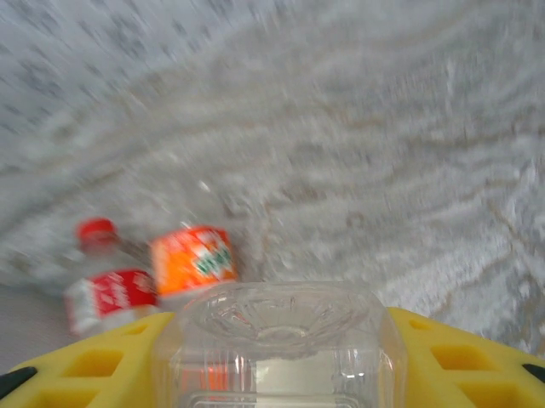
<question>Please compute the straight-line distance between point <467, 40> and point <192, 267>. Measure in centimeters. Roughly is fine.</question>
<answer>Roughly 31cm in a straight line.</answer>
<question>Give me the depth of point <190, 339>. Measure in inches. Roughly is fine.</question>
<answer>I'd say 3in.</answer>
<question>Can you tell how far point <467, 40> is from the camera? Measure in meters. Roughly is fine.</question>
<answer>The depth is 0.30m.</answer>
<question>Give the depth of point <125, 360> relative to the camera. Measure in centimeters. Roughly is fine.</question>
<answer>Point <125, 360> sits about 6cm away.</answer>
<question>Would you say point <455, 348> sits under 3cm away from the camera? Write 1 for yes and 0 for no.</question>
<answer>0</answer>
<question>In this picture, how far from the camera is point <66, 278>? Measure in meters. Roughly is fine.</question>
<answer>About 0.31m.</answer>
